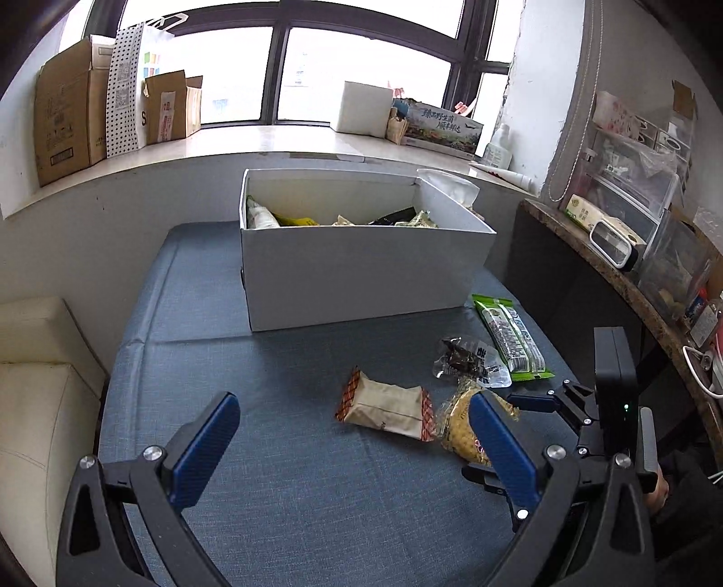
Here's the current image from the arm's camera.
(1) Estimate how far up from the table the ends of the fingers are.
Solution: I'd estimate 4.4 inches.
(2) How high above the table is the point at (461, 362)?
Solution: It's 0.6 inches up.
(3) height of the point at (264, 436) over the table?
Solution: Its height is 0.0 inches.
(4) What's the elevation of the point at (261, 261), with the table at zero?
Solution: It's 3.5 inches up.
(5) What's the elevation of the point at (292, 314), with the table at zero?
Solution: Its height is 0.8 inches.
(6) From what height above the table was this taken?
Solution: It's 8.8 inches up.
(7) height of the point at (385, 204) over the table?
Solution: Its height is 2.6 inches.
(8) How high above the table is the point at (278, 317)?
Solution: It's 0.7 inches up.
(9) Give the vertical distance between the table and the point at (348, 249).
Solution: It's 3.8 inches up.
